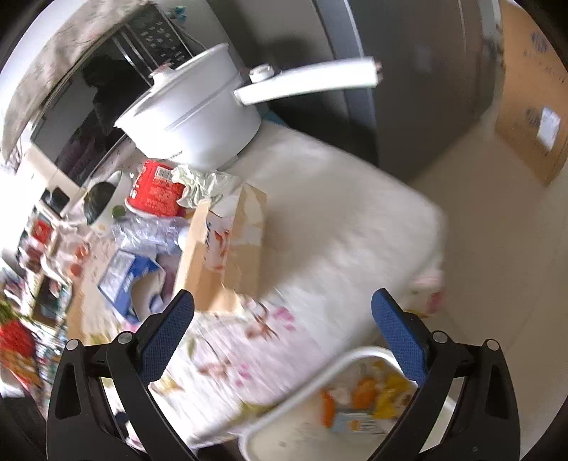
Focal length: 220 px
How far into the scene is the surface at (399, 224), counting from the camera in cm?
19
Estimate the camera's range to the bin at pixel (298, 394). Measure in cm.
16
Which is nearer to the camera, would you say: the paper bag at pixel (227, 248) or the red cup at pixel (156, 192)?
paper bag
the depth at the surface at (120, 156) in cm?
44
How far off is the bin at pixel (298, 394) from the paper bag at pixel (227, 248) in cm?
15
